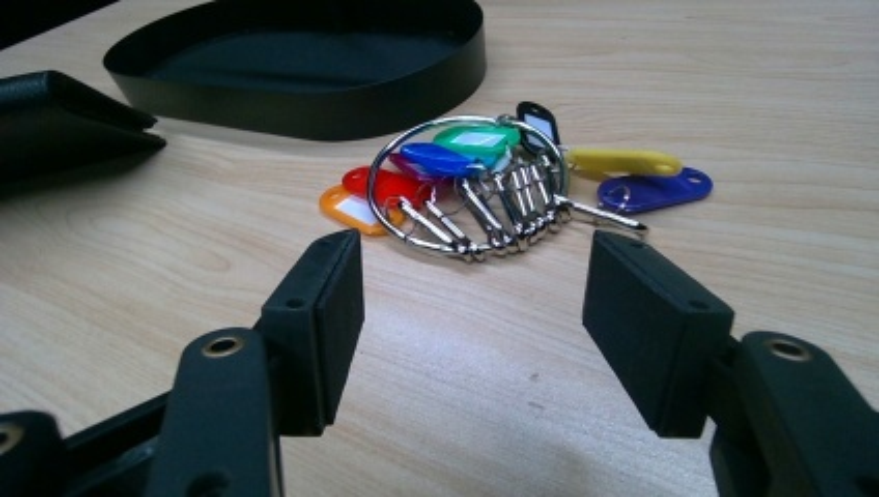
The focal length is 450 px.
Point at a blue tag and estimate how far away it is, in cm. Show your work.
Position in the image: (631, 193)
Endpoints: (600, 198), (711, 183)
Span in the image = sqrt((711 - 600)**2 + (198 - 183)**2) = 112 px
Physical span ~ 4.6 cm
Depth = focal length * physical span / span in the image = 450 * 4.6 / 112 = 18.5 cm
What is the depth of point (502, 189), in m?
0.186
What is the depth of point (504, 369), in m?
0.142
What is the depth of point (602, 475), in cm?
11.7
